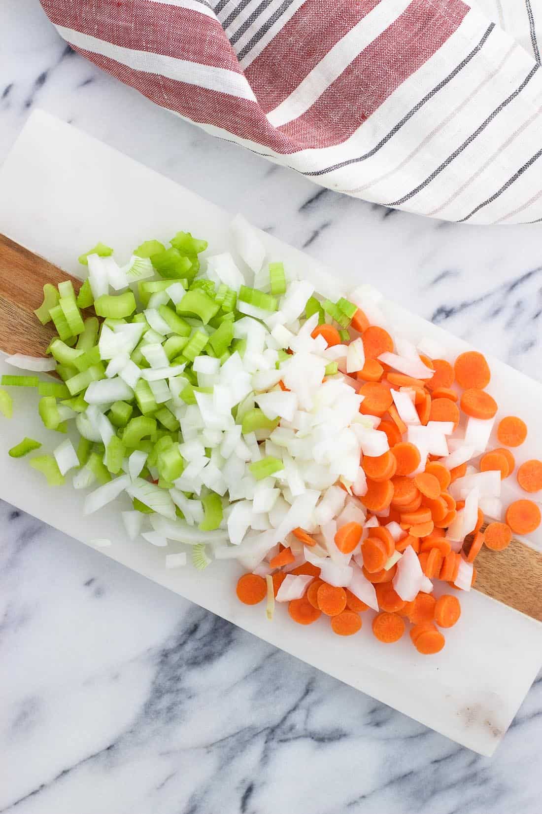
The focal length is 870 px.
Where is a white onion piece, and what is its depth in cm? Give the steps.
Position in the image: (31, 362)
Opposite edges: (4, 359), (55, 365)
Size in the image = sqrt((55 - 4)^2 + (365 - 359)^2) = 51 px
True size: about 3.2 cm
Depth = focal length * true size / size in the image = 870 * 3.2 / 51 = 54.6 cm
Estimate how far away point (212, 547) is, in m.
0.559
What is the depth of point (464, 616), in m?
0.573
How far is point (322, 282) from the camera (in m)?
0.563
